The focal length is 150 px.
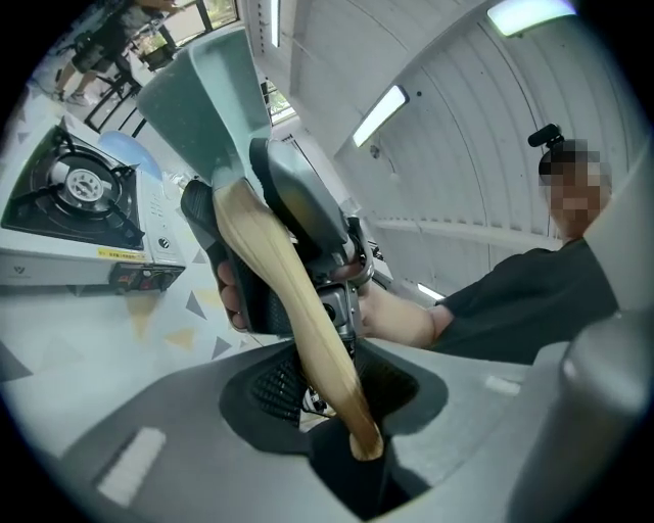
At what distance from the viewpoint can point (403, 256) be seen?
373.8 cm

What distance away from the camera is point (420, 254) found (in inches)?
117.11

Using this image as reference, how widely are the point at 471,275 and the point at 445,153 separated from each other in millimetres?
1824

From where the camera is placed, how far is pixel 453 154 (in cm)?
117.8

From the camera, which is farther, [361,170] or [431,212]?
[361,170]

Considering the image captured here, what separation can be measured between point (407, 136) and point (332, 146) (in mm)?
1954

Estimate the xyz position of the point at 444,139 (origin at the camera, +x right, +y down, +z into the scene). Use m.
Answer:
(1.215, -1.330, 1.142)

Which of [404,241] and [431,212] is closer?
[431,212]

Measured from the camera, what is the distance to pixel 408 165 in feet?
6.07

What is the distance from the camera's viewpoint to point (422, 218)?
2285 millimetres

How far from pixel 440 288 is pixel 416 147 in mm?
2800

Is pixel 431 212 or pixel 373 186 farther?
pixel 373 186

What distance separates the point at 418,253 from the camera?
3018mm

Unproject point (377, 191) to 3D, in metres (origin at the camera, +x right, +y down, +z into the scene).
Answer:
(0.987, -1.497, 2.920)

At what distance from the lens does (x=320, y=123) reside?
2635 millimetres

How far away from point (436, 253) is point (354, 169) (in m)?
2.42

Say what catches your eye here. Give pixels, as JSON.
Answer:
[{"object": "burner", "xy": [71, 189]}]

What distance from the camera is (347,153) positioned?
9.155 feet
